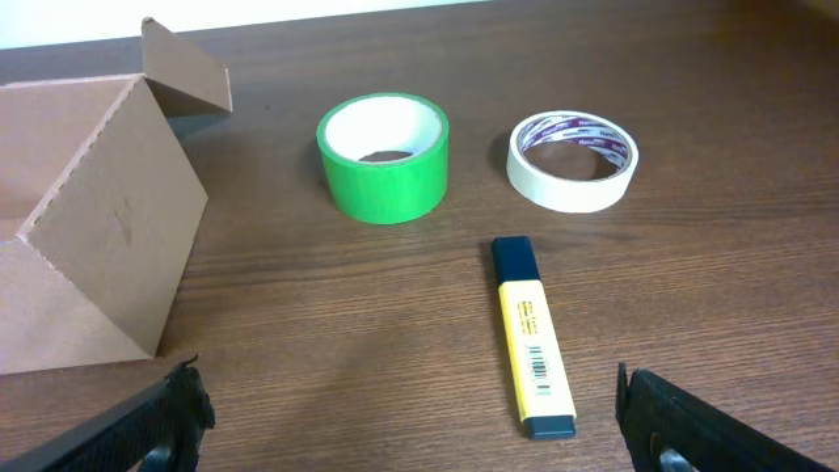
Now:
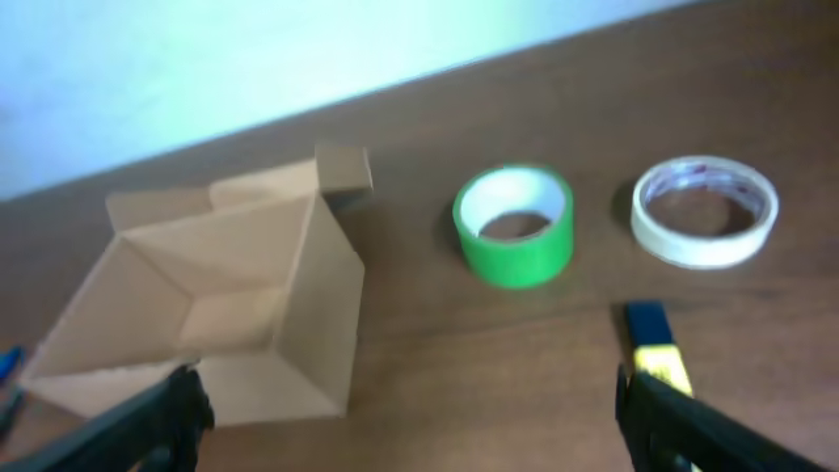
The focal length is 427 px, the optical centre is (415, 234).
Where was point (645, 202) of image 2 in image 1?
[521, 147]
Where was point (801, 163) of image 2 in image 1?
[659, 129]
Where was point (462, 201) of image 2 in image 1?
[329, 120]
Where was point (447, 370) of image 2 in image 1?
[291, 307]
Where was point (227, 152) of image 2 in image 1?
[52, 64]
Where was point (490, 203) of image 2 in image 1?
[364, 131]
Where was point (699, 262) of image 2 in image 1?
[566, 207]
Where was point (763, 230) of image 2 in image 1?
[625, 176]
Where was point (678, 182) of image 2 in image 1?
[553, 135]
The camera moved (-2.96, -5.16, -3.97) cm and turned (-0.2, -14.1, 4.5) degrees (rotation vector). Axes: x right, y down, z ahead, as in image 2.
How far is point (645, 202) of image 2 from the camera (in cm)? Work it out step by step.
In image 1: (521, 147)
Lens distortion: small
With the camera's turn undone = (521, 147) rotated by (0.2, 14.1, -4.5) degrees = (634, 124)
Parallax in y = 124 - 202 = -78 px
Pixels from centre = 124 - 234 = -110 px
Depth = (focal length · move down - pixels from centre · move ahead) / parallax = (427 · (-5.16) - (-110) · (-3.97)) / (-78) = (-2203.32 - 436.7) / (-78) = -2640.02 / (-78) = 33.8 cm
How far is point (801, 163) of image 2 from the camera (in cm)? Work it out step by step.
In image 1: (659, 129)
Lens distortion: small
With the camera's turn undone = (659, 129) rotated by (0.2, 14.1, -4.5) degrees = (813, 79)
Parallax in y = 79 - 163 = -84 px
Pixels from centre = 79 - 234 = -155 px
Depth = (focal length · move down - pixels from centre · move ahead) / parallax = (427 · (-5.16) - (-155) · (-3.97)) / (-84) = (-2203.32 - 615.35) / (-84) = -2818.67 / (-84) = 33.6 cm
